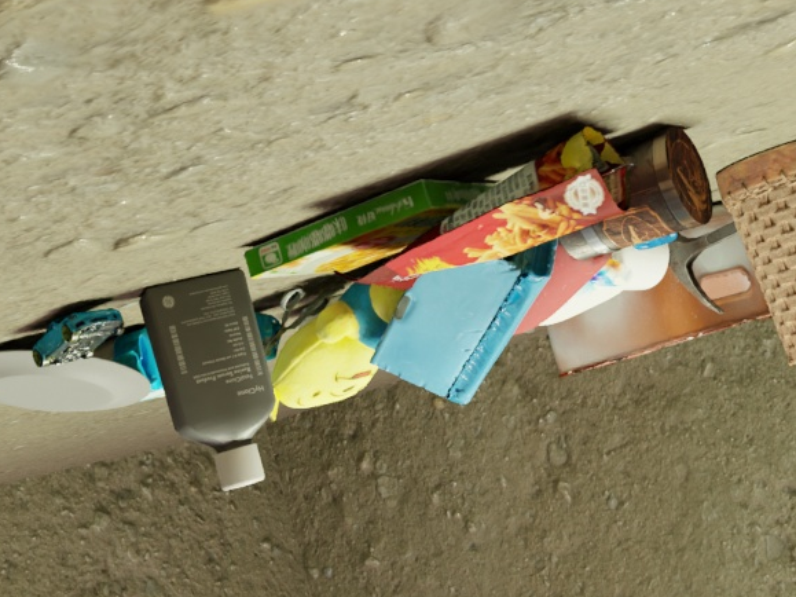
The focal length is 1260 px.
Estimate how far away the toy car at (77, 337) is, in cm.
103.6
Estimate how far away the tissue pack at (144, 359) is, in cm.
129.1
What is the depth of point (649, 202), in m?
0.947
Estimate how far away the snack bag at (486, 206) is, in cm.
91.7
